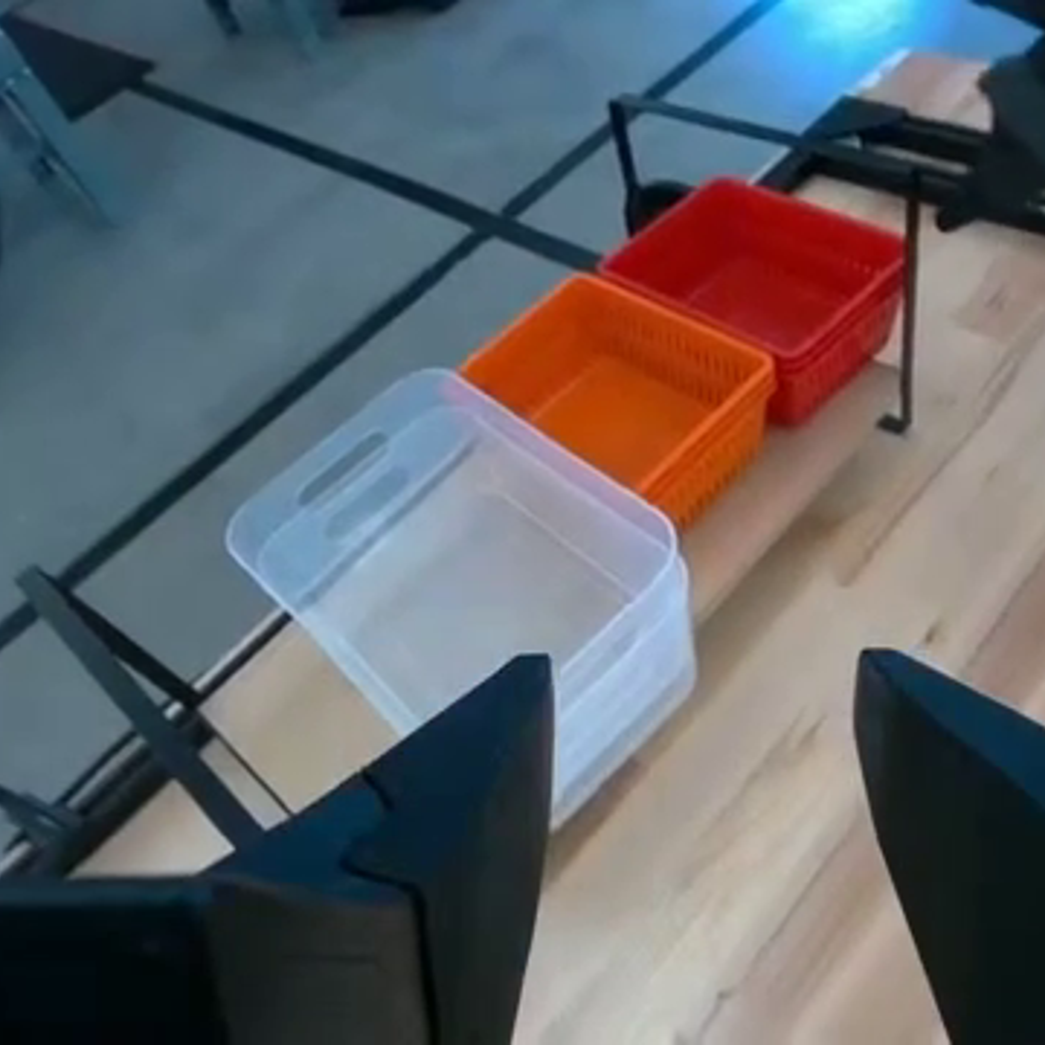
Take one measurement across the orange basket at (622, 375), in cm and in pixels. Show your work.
True size ≈ 15.5 cm
Edges: (531, 308), (751, 460)
Apparent size = √((751 - 531)² + (460 - 308)²) = 267 px
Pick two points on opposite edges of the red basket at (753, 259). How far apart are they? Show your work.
True size ≈ 14.9 cm
Edges: (688, 198), (869, 357)
Apparent size = √((869 - 688)² + (357 - 198)²) = 241 px
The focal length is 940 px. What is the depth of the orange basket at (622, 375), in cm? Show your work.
Distance = focal length · true size / apparent size = 940 · 15.5 / 267 = 54.6 cm
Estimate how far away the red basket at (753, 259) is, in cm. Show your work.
Distance = focal length · true size / apparent size = 940 · 14.9 / 241 = 58.1 cm
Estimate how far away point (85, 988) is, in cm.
3.6
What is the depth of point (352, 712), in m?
0.50
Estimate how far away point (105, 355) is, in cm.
241.3
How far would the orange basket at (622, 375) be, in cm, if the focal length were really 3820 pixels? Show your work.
Distance = focal length · true size / apparent size = 3820 · 15.5 / 267 = 221.8 cm
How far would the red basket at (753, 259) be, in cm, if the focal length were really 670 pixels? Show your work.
Distance = focal length · true size / apparent size = 670 · 14.9 / 241 = 41.4 cm
